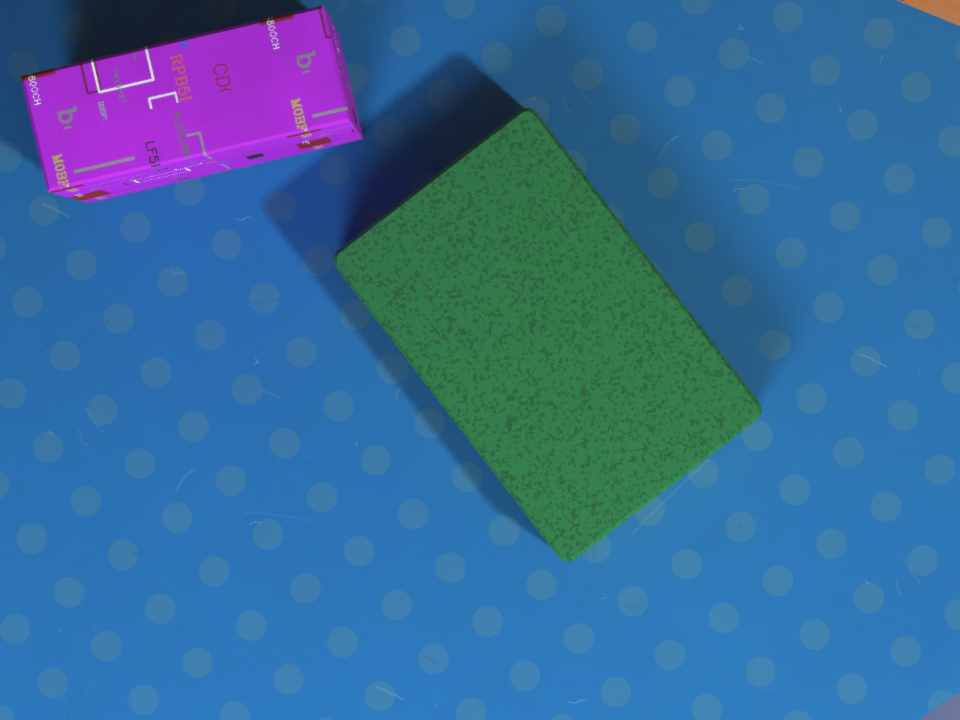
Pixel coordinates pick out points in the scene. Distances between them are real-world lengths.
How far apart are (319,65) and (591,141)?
116 millimetres

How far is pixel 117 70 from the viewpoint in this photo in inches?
32.74

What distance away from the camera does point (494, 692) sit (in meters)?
0.925

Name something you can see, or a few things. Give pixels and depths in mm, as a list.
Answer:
- sponge (547, 334): 898 mm

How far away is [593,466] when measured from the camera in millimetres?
899

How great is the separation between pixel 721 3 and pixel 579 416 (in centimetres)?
12.3

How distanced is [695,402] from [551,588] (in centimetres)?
7.0

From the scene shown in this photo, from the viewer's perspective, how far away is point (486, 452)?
0.899 m

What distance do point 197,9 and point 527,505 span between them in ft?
0.541

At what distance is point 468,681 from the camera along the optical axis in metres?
0.925

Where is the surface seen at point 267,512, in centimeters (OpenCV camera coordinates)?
(-5.9, 4.2, 92.4)

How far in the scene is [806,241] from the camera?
923 mm

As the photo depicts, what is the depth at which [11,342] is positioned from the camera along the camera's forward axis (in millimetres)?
924

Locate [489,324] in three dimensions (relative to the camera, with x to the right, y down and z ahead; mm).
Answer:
(3, -10, 898)

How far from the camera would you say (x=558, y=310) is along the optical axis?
0.898 metres
